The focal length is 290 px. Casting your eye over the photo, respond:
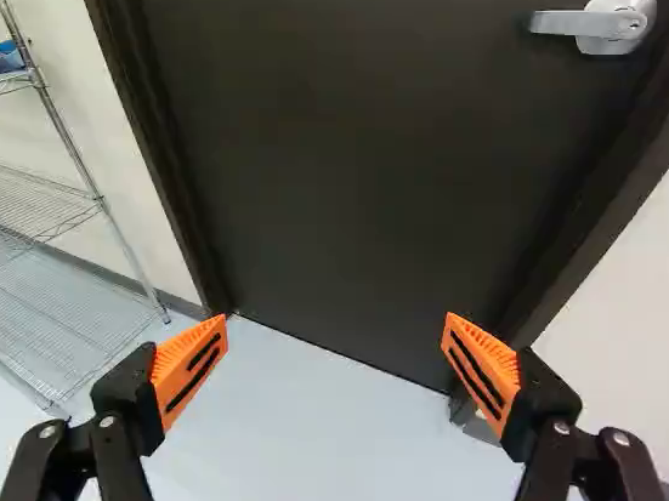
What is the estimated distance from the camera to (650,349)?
1.956 ft

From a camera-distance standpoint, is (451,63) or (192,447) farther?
(192,447)

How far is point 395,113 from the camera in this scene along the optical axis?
1.752ft

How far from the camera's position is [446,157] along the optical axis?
21.52 inches

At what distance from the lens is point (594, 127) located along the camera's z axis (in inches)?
17.37

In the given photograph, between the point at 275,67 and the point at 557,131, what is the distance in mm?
507

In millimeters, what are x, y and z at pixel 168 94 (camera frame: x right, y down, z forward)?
(-408, -383, 702)

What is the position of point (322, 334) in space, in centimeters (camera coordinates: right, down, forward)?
(-4.7, 31.5, 107.9)

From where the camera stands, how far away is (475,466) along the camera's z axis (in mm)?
833

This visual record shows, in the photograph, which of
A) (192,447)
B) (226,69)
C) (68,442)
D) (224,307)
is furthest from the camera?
(224,307)

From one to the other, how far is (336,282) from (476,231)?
41.5cm

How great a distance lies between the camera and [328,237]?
78.0 cm

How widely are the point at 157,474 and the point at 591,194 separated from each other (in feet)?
3.912

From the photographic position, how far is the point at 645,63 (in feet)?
1.233

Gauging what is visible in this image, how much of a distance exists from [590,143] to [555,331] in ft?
1.394

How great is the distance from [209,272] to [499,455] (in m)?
1.116

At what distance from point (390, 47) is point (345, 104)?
0.119 m

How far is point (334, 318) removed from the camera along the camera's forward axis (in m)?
0.987

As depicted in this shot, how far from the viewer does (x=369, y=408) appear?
948mm

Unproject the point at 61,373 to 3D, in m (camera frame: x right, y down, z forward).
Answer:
(-0.990, 0.445, 0.997)

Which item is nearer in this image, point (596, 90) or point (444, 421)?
point (596, 90)

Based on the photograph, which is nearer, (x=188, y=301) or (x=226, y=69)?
(x=226, y=69)

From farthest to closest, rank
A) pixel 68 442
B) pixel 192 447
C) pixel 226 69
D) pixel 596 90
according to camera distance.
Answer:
pixel 192 447, pixel 226 69, pixel 596 90, pixel 68 442
